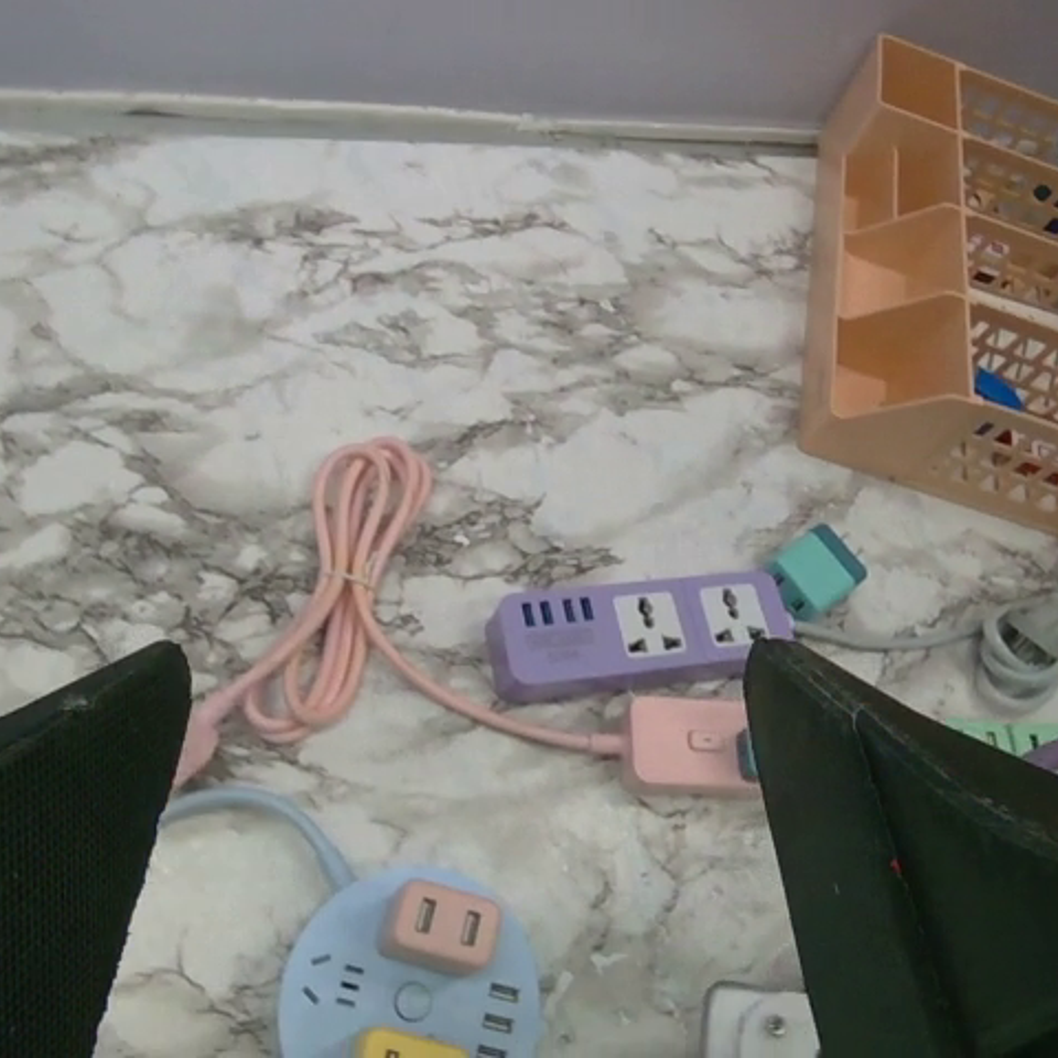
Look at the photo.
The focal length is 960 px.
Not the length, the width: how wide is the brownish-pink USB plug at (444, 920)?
From the image, the width of the brownish-pink USB plug at (444, 920) is estimated at 4.2 cm.
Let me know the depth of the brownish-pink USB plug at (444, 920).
The brownish-pink USB plug at (444, 920) has a depth from the camera of 36.3 cm.
